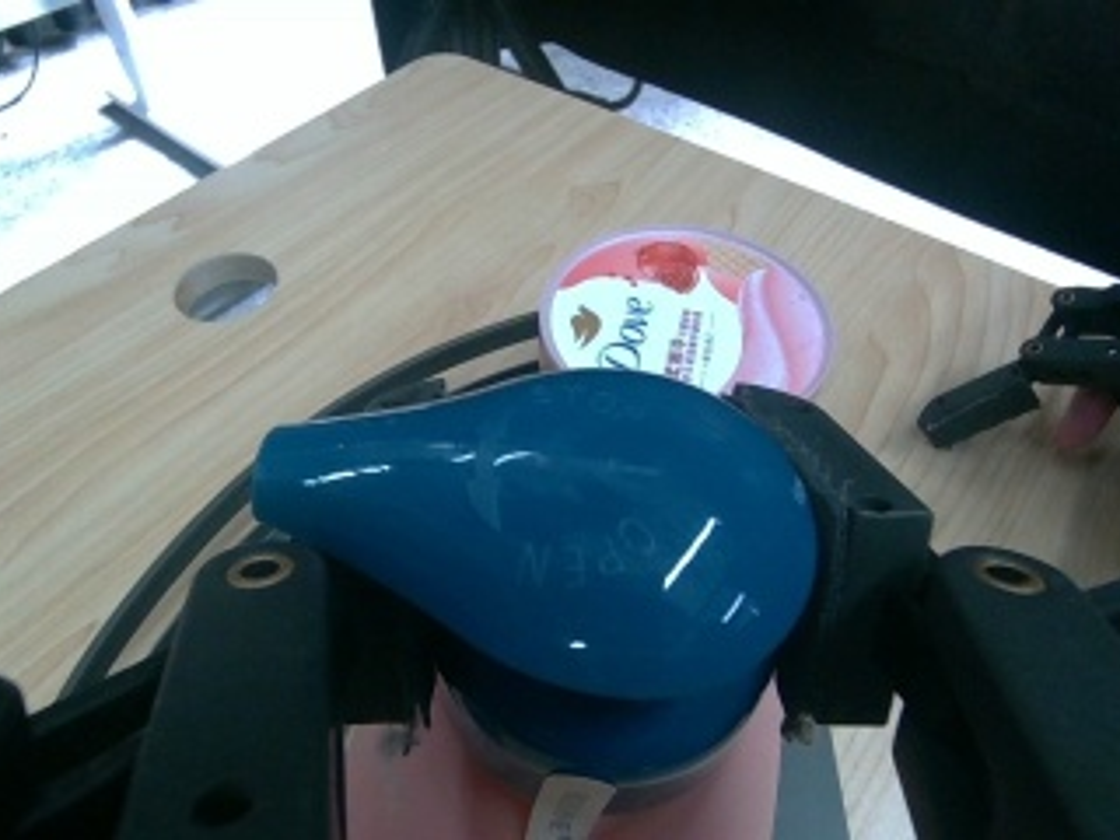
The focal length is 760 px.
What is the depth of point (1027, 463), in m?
0.300
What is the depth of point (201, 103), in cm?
162.2
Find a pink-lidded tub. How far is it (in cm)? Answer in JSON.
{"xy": [673, 302], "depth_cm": 25.3}
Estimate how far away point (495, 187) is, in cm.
41.9
